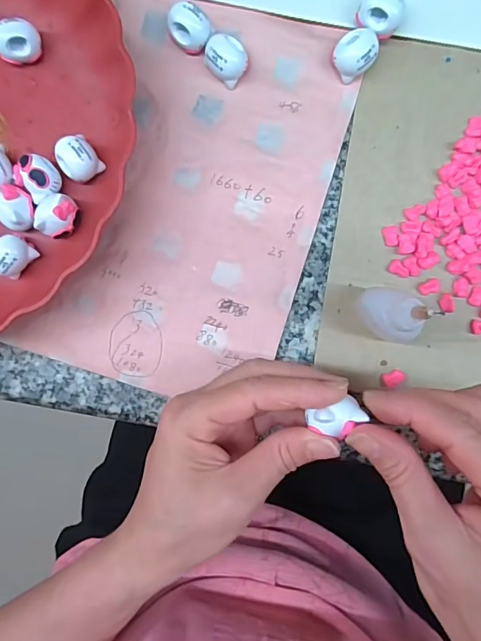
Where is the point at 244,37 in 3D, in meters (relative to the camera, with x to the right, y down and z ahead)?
(0.002, -0.173, 0.281)

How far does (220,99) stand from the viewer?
28.6 cm

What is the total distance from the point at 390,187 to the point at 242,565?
0.885ft

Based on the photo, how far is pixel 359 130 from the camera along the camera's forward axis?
0.921 ft

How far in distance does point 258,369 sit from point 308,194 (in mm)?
117

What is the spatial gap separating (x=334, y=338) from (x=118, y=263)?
14.1 centimetres

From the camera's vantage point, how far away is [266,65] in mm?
283

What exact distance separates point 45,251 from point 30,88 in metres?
0.10

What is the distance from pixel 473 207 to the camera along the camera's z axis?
0.894 feet

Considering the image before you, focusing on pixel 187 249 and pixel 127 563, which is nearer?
pixel 127 563

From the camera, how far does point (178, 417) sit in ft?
0.69

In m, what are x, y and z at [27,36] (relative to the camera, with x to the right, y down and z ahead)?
(-0.126, -0.169, 0.273)

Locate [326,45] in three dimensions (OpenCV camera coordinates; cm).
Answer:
(5.2, -16.7, 28.0)

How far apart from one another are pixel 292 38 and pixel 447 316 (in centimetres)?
19.4

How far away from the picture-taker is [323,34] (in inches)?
11.01

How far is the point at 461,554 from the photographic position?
0.18m

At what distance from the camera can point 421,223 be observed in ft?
0.90

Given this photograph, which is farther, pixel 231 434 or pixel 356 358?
pixel 356 358

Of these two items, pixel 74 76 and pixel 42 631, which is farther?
pixel 74 76

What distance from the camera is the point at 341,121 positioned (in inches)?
11.03

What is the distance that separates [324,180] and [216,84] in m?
0.09
